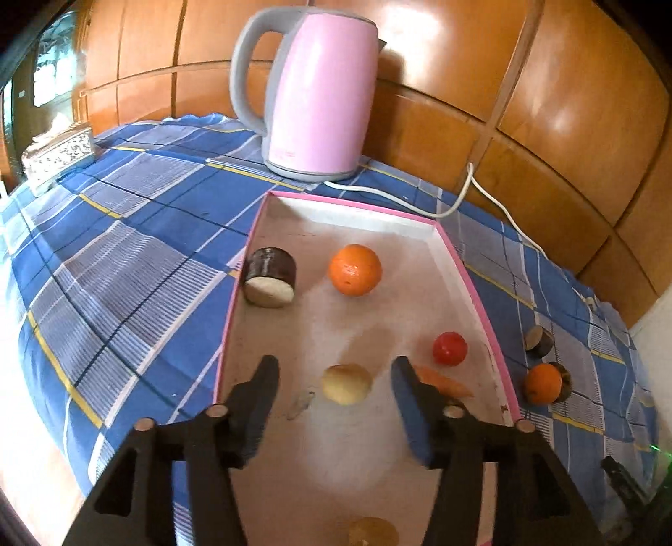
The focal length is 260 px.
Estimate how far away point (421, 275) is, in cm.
23.6
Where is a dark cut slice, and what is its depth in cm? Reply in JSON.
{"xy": [270, 277], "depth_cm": 15.4}
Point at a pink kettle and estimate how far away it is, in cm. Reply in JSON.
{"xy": [315, 88], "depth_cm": 22.5}
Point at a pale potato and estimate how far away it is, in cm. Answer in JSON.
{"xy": [347, 383], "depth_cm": 13.2}
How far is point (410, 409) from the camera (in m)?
0.081
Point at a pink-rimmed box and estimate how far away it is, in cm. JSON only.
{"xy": [458, 269], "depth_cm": 21.9}
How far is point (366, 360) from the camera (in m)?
0.167
